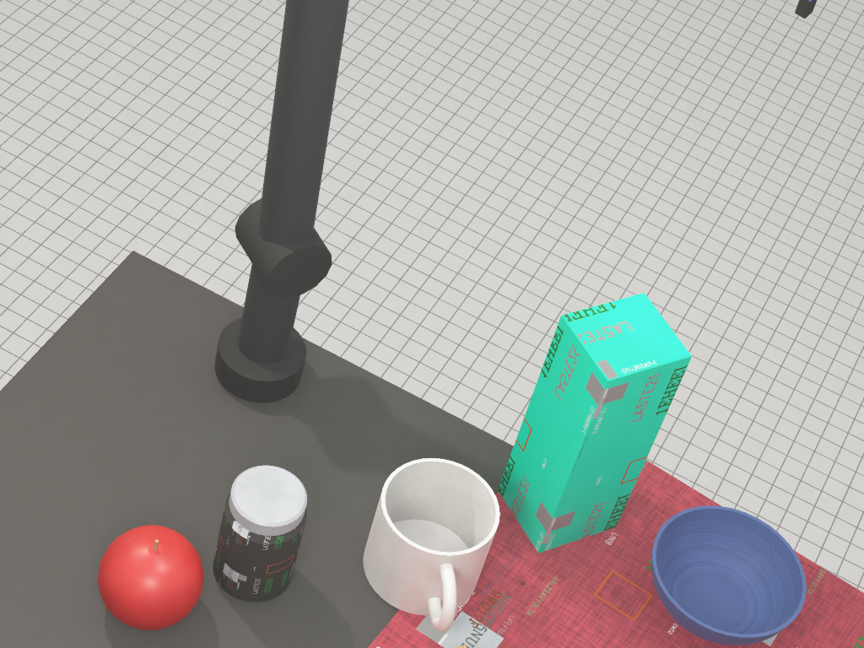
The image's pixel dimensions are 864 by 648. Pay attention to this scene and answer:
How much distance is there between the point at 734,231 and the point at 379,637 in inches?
62.88

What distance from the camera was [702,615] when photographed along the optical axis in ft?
4.980

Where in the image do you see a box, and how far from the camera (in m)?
[592,420], 1.414 m

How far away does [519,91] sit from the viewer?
304.5cm

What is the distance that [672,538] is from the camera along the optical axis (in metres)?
1.534

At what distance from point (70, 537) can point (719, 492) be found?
50.55 inches

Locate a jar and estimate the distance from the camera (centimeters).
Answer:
(260, 533), 138.6 centimeters

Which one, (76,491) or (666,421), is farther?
(666,421)

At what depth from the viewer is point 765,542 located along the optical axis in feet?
5.056

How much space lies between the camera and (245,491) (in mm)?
1394

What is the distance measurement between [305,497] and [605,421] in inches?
8.89

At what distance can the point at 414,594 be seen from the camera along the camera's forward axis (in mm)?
1452

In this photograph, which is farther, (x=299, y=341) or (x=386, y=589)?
(x=299, y=341)

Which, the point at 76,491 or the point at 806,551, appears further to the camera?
the point at 806,551

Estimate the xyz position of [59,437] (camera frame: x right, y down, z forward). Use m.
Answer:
(-0.291, 0.089, 1.519)

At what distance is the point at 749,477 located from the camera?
2.592 meters

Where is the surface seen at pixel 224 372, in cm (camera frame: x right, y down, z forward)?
(-16.8, 3.9, 157.2)

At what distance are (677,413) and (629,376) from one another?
4.170ft

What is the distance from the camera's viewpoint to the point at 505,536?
5.045 feet
